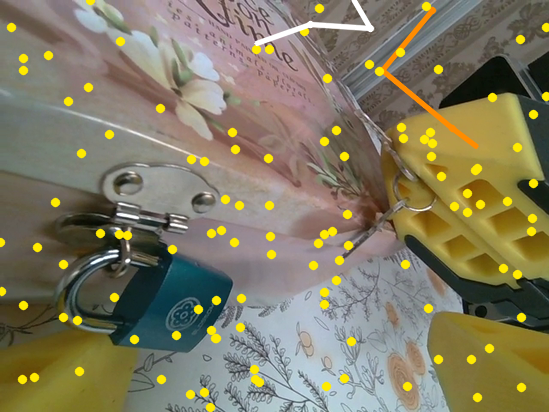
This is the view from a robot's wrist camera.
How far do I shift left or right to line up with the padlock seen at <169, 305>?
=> Left by 26 millimeters
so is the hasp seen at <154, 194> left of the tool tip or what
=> Yes
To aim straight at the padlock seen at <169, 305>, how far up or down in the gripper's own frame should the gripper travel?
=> Up by 18 millimeters
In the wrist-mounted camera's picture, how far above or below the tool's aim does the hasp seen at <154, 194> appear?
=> Up by 45 millimeters
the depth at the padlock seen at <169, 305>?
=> 76 millimeters
